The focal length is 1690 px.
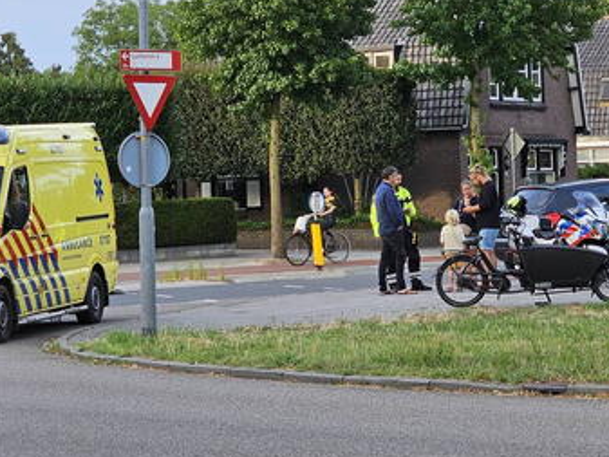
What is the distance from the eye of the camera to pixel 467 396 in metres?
13.8

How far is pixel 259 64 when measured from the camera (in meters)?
41.2

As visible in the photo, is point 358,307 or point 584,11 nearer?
point 358,307

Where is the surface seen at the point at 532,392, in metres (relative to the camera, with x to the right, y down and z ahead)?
(1.87, 1.35, 13.81)

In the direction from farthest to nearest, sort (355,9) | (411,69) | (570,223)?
1. (411,69)
2. (355,9)
3. (570,223)

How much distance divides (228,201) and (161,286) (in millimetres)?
15647

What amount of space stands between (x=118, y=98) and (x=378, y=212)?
70.4ft

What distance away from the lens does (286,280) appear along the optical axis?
33.1 meters

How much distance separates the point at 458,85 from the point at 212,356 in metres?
37.1

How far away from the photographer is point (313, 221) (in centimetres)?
3894

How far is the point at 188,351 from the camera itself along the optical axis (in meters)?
17.5

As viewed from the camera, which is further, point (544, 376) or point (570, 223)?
point (570, 223)

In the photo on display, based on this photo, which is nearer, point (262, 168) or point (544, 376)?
point (544, 376)

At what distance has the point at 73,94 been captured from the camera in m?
45.5

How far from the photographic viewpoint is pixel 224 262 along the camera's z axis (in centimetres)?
4346

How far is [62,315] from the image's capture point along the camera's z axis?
1013 inches

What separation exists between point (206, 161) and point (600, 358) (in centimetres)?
4140

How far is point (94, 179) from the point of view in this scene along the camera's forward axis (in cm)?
2370

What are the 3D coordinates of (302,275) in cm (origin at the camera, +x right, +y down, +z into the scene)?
(-4, 99, 3554)

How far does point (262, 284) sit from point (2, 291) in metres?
11.8

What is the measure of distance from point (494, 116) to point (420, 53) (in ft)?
10.6

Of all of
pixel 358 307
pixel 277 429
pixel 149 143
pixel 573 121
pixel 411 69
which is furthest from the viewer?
pixel 573 121

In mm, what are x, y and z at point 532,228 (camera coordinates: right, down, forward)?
(3552, 0, 26264)
